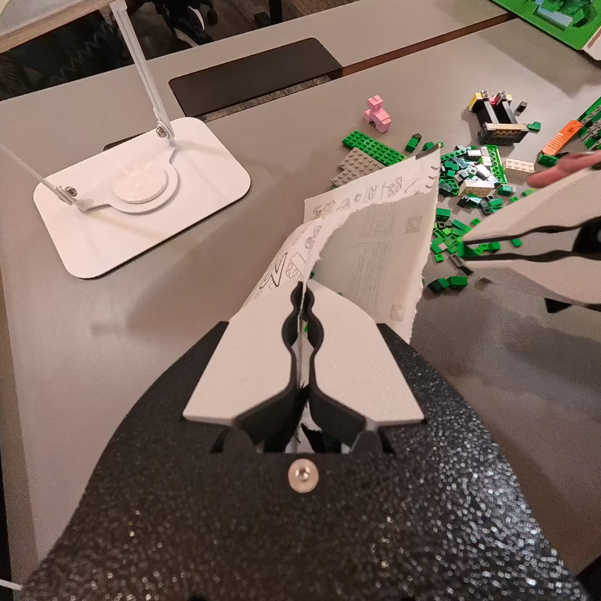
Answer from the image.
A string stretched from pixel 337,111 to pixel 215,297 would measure 13 inches.
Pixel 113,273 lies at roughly 11 inches from the camera.
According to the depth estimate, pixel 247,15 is 69 inches from the camera.
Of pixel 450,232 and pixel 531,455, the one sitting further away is pixel 450,232.
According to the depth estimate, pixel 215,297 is 10 inches from the camera.
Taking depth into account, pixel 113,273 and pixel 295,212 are 8 inches apart.
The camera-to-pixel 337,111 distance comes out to 14 inches.
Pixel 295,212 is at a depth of 12 inches.
